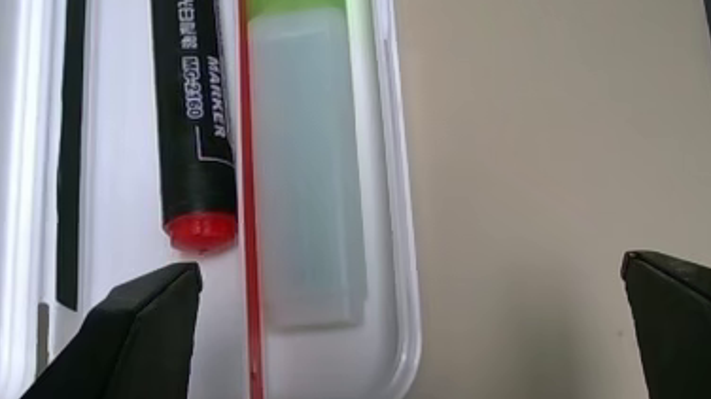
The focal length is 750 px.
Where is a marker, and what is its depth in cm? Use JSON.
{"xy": [190, 63], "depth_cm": 18.5}
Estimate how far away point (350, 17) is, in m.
0.193
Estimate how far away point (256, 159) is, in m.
0.181
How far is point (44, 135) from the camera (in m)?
0.186
